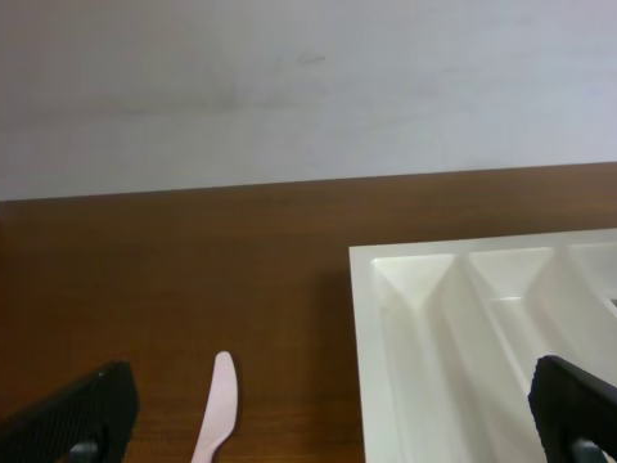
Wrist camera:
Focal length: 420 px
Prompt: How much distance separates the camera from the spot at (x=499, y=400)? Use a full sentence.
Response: The camera is separated from the spot at (x=499, y=400) by 26.2 centimetres.

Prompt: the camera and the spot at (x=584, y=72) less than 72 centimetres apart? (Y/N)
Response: Y

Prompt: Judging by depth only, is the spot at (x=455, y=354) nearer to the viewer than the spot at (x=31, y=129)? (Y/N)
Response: Y

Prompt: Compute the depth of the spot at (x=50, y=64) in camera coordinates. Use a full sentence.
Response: From where the picture was taken, the spot at (x=50, y=64) is about 56.9 centimetres away.

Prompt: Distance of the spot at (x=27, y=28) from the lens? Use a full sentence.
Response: The distance from the camera to the spot at (x=27, y=28) is 54.9 centimetres.

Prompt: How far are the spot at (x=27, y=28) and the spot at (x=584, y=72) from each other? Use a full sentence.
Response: The real-world distance between the spot at (x=27, y=28) and the spot at (x=584, y=72) is approximately 72.0 centimetres.

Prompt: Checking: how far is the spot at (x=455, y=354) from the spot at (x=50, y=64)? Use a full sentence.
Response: The spot at (x=455, y=354) and the spot at (x=50, y=64) sit about 60.5 centimetres from each other.

